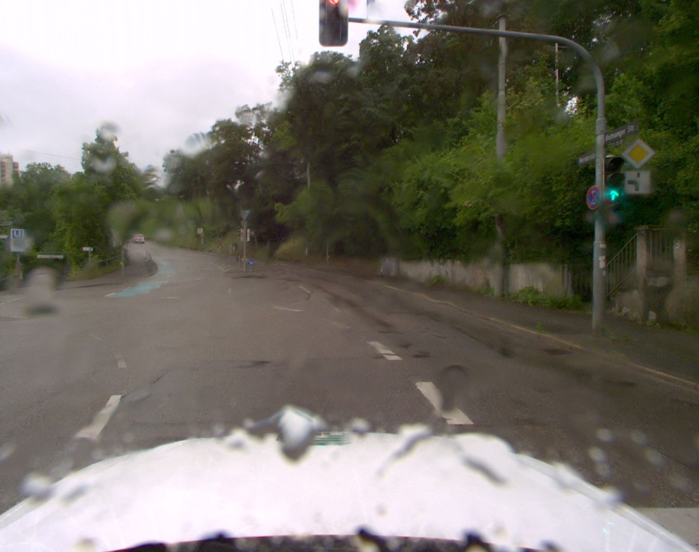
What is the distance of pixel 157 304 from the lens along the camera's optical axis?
1498 cm

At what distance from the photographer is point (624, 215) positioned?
40.5 ft

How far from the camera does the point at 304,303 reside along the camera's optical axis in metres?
15.0

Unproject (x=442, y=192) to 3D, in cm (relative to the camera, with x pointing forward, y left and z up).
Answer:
(1837, -363, 332)

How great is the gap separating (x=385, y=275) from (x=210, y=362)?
21.6 meters

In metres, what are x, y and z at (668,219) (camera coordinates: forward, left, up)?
(11.06, -7.22, 1.29)

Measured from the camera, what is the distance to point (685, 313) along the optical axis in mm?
9128

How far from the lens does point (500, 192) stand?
551 inches

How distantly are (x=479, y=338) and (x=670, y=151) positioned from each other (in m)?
5.10

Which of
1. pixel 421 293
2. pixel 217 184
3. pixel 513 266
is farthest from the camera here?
pixel 217 184

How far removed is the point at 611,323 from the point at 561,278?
9.66ft

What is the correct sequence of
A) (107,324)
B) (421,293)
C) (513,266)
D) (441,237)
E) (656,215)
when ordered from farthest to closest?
(441,237), (421,293), (513,266), (656,215), (107,324)

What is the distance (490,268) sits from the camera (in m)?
17.0

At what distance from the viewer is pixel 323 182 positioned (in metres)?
35.5

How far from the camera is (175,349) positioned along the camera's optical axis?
7654 millimetres

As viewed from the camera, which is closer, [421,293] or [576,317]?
[576,317]

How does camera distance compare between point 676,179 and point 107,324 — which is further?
point 107,324

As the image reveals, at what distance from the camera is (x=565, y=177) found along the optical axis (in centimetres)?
1162

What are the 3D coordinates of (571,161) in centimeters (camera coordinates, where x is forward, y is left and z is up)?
(1104, -514, 266)

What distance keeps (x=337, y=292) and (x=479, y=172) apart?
23.2 ft

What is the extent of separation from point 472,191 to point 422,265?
6.98 m

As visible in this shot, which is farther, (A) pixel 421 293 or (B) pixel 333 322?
(A) pixel 421 293

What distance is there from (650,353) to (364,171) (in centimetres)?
2600
